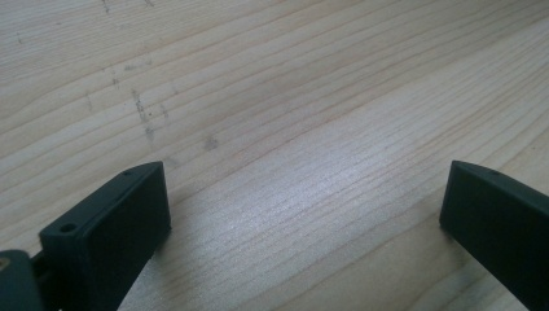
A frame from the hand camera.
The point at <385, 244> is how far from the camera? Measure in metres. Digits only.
0.102

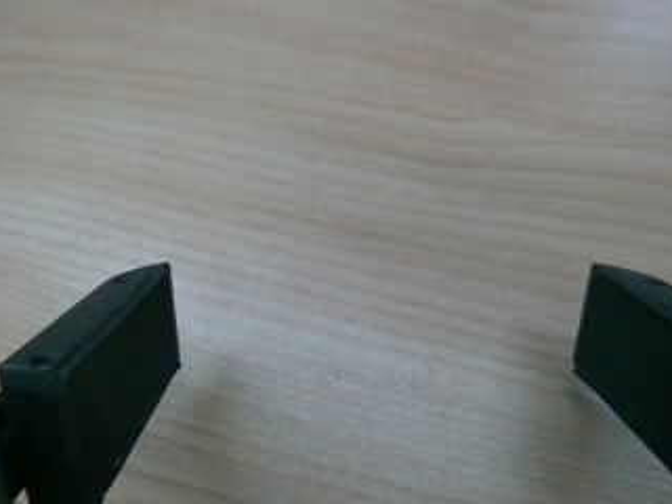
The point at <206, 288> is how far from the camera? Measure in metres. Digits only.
0.128

